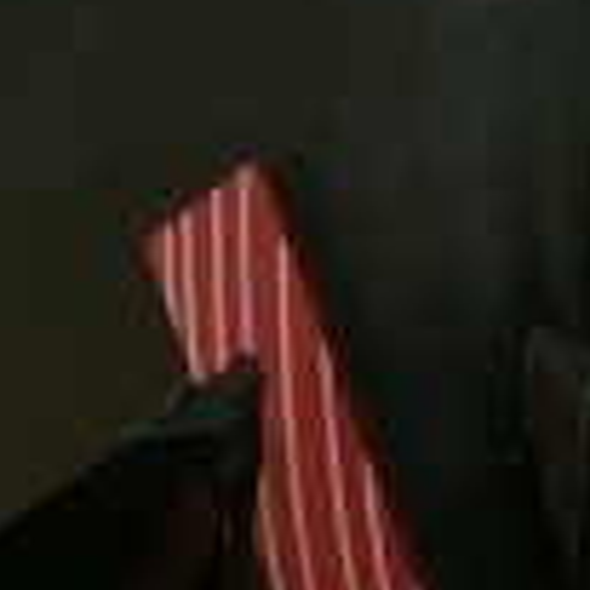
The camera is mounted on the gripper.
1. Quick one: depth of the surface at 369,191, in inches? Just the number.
7
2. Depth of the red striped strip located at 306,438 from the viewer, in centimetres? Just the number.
17
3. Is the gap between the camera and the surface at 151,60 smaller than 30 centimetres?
yes
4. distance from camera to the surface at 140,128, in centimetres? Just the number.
18
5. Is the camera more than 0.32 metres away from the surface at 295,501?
no
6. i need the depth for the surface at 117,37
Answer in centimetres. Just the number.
18
